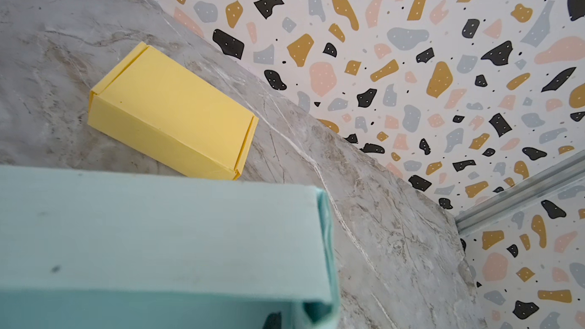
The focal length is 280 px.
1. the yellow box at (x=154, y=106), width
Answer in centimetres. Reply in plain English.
To fit around the yellow box at (x=154, y=106), the fingers should spread 10.6 centimetres.
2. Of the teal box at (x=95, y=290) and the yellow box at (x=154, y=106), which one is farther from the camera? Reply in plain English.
Between the yellow box at (x=154, y=106) and the teal box at (x=95, y=290), the object deeper in the scene is the yellow box.
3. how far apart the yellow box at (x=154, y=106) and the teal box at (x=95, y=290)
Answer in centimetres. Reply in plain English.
The distance of the yellow box at (x=154, y=106) from the teal box at (x=95, y=290) is about 26.2 centimetres.
